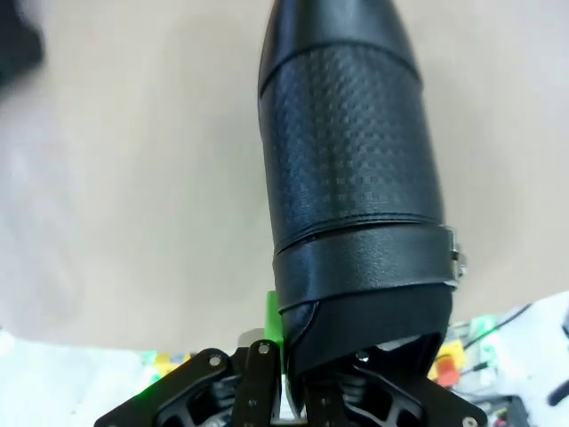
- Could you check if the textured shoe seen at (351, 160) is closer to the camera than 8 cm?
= No
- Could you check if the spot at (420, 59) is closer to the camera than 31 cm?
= Yes
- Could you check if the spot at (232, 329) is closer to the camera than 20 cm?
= No
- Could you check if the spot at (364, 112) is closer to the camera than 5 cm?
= No
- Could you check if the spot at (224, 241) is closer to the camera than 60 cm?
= Yes
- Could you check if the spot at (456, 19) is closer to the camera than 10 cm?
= No
